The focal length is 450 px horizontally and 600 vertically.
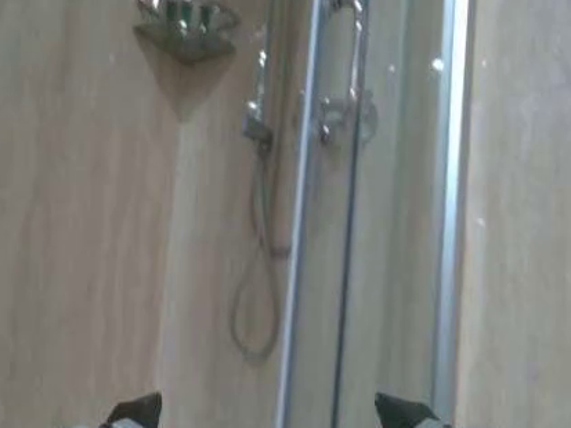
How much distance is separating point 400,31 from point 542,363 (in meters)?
0.581

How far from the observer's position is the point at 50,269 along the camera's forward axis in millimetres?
1106

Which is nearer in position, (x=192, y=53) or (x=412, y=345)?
(x=412, y=345)

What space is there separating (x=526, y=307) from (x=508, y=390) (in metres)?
0.114

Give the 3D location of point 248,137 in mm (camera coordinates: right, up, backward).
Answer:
(-95, 146, -1153)

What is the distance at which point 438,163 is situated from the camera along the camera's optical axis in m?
0.916

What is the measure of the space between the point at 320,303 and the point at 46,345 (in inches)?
27.54

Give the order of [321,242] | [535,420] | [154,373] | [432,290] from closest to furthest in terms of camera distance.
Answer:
1. [535,420]
2. [432,290]
3. [321,242]
4. [154,373]

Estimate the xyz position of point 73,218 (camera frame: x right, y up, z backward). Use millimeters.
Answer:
(-564, -8, -1163)

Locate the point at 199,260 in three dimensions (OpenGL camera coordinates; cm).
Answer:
(-24.7, -10.0, -128.7)

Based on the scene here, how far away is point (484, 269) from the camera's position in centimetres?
86.7

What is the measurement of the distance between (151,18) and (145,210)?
1.390 feet

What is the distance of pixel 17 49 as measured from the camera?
1.051 metres

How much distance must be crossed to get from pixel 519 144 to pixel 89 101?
40.43 inches

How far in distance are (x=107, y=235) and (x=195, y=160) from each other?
0.315 m

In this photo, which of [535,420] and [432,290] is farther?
[432,290]

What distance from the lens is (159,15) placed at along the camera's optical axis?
52.24 inches

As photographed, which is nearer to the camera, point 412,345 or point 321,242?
point 412,345

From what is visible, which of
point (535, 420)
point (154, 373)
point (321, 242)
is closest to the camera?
point (535, 420)

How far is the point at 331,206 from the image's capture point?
1.086m

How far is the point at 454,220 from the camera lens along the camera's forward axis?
883 mm

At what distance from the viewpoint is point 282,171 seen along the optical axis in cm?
117.8

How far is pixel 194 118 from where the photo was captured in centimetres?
141.5
